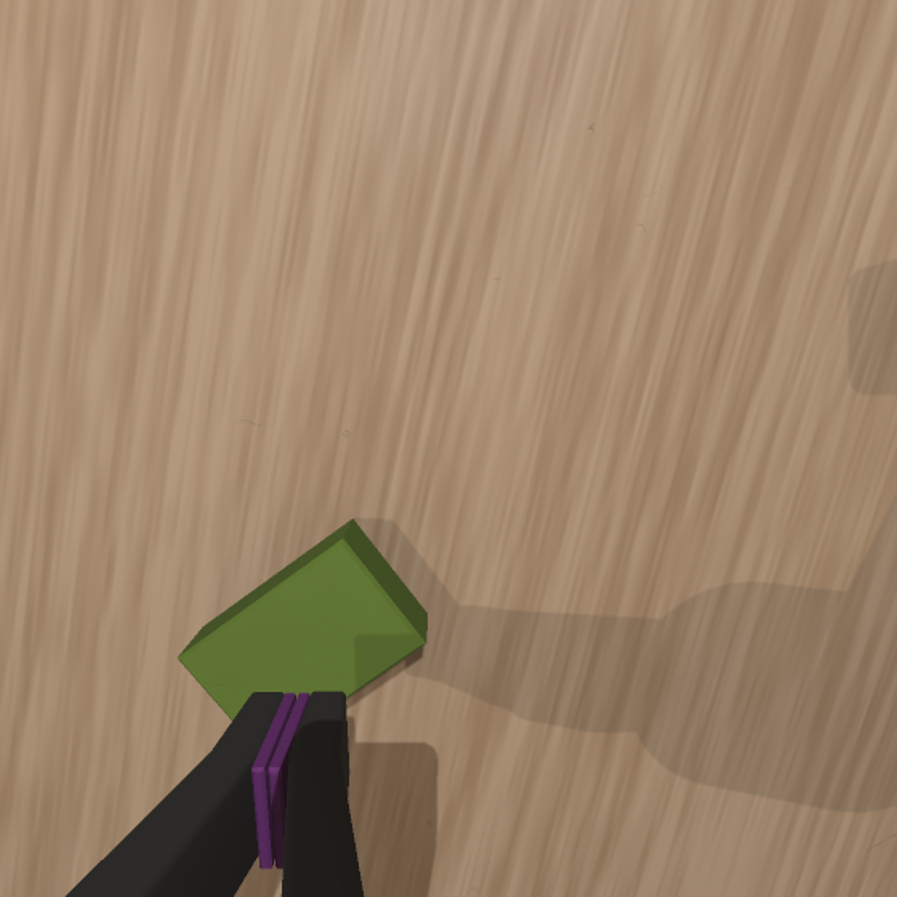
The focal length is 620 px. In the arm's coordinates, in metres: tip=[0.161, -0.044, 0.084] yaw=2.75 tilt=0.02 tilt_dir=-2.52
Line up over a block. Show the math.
Block: at (311, 627)
Going straight down, the gripper lands at: (326, 663)
Offset right in the picture ≈ -0.003 m
Offset up in the picture ≈ 0.011 m
Picture right, in the arm's axes = (cos(yaw), sin(yaw)) = (cos(2.75), sin(2.75)) = (-0.924, 0.382)
Picture up, in the arm's axes = (-sin(yaw), cos(yaw)) = (-0.382, -0.924)
Move = offset right * picture right + offset up * picture up = -0.003 * (-0.924, 0.382) + 0.011 * (-0.382, -0.924) = (-0.001, -0.011) m
Goal = tip + move = (0.161, -0.044) + (-0.001, -0.011) = (0.160, -0.055) m
Length of the move = sqrt((-0.001)^2 + (-0.011)^2) = 0.011 m
Lined up before moving (within 0.02 m)? 0.011 < 0.02, so yes
